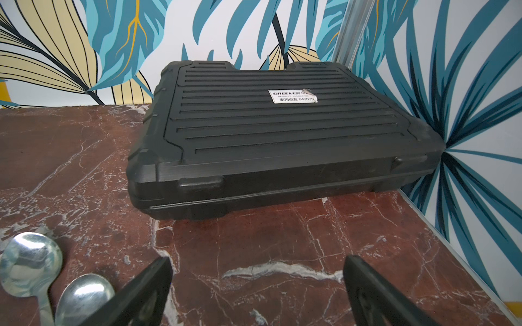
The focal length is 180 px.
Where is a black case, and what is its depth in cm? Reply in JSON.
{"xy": [227, 151], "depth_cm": 18.1}
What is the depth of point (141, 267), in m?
0.175
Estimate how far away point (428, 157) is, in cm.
21.6
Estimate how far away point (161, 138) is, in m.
0.184
